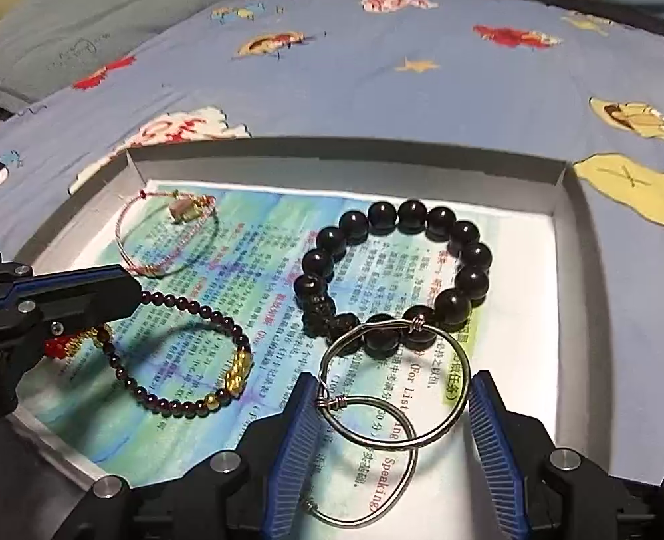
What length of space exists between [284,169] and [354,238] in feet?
0.227

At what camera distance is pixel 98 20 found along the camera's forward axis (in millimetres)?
657

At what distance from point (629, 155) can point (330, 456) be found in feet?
0.908

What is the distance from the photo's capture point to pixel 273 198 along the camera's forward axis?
0.783 feet

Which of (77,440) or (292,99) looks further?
(292,99)

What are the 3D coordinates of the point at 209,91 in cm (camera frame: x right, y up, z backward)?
(-14.1, 19.6, -41.0)

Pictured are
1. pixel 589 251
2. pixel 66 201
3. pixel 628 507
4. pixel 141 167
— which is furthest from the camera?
pixel 141 167

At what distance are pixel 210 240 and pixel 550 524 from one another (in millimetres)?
208

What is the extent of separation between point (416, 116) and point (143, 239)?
0.217 metres

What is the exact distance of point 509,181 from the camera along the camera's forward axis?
187 mm

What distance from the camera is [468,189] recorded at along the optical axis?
19.9 centimetres

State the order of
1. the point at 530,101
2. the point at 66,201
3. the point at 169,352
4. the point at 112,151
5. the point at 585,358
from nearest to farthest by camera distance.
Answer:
1. the point at 585,358
2. the point at 169,352
3. the point at 66,201
4. the point at 530,101
5. the point at 112,151

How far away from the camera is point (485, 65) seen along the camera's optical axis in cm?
37.9

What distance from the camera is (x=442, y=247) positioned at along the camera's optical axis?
18.7cm

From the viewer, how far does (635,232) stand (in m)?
0.175

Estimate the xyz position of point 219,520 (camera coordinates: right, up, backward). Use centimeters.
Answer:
(-2.2, -4.5, -6.3)

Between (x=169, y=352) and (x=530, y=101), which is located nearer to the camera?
(x=169, y=352)

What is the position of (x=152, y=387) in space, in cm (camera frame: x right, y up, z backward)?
(-7.9, -4.9, -16.1)

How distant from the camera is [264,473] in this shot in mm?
79

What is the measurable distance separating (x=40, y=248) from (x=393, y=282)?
0.732ft

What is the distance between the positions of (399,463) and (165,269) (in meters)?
0.158

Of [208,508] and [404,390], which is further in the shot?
[404,390]

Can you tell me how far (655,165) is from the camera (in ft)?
0.710
